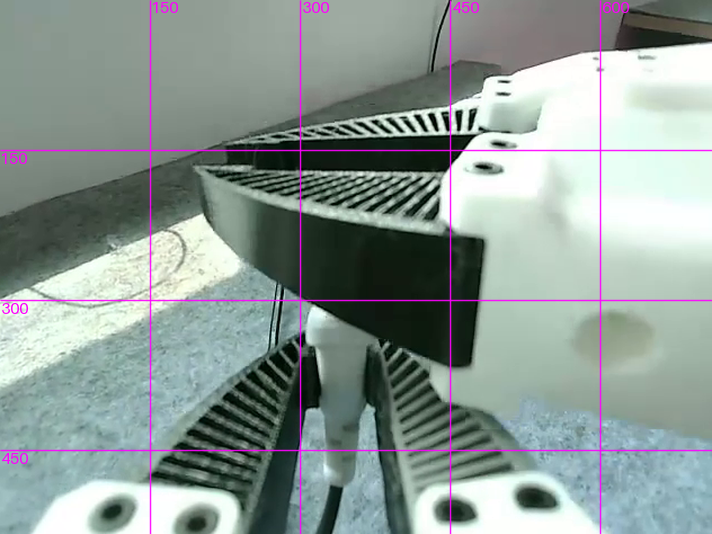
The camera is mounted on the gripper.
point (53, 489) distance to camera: 22.4 cm
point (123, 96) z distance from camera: 43.6 cm
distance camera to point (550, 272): 6.5 cm
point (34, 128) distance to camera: 40.2 cm
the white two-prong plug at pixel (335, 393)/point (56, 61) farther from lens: point (56, 61)
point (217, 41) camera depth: 47.1 cm
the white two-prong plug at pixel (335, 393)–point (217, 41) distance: 43.8 cm
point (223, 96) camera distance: 49.8 cm
